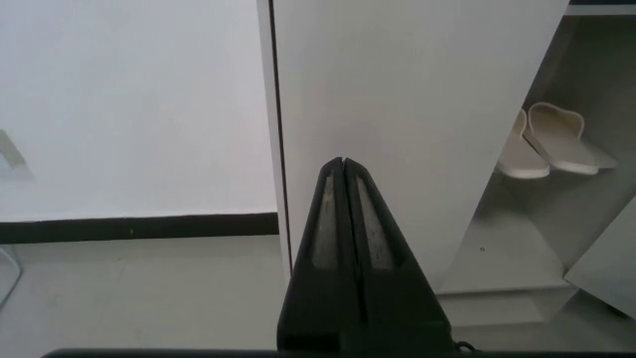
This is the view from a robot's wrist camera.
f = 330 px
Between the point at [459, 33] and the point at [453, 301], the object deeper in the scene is the point at [453, 301].
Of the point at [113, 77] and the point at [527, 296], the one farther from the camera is the point at [527, 296].
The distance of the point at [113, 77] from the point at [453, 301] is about 28.3 inches.
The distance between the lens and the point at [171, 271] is 27.2 inches.
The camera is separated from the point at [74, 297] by 25.6 inches.
